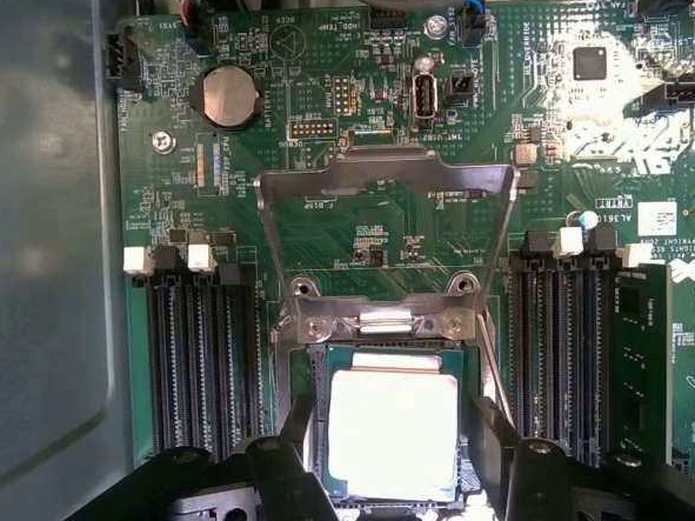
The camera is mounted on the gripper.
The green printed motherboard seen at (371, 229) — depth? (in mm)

161 millimetres

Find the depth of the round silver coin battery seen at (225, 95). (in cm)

15.8 centimetres

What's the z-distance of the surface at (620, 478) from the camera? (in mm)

86 millimetres

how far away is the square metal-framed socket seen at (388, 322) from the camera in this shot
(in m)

0.156 metres

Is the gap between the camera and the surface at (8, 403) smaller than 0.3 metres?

yes

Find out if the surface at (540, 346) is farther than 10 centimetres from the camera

yes

